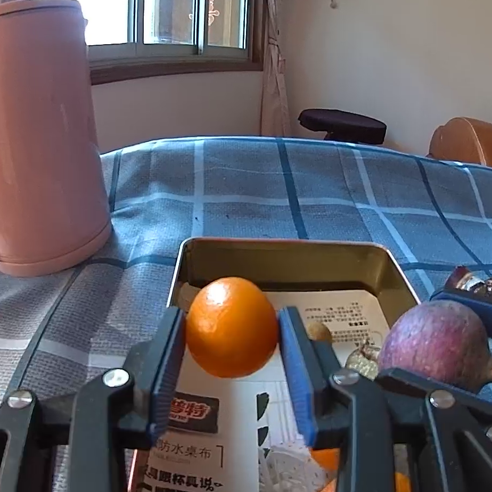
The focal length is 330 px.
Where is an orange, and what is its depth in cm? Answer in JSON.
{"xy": [232, 321], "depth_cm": 10.6}
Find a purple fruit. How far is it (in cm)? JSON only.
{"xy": [439, 341], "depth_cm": 8.9}
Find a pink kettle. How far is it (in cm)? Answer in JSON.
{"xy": [37, 204], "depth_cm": 23.0}
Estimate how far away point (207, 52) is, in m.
1.678
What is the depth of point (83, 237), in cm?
26.8
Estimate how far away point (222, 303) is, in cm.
11.0
